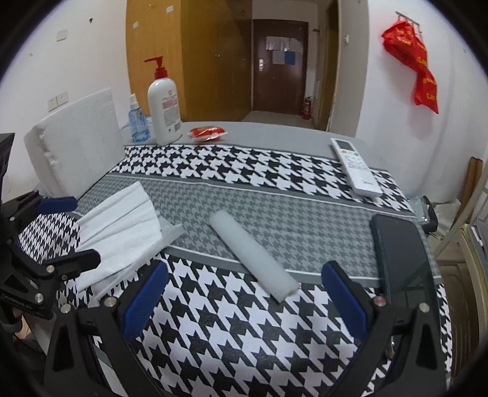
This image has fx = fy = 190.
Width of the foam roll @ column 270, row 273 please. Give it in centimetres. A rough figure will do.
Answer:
2
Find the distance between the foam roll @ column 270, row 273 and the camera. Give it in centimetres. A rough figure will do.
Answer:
14
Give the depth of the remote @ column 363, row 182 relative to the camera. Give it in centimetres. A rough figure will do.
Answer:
22
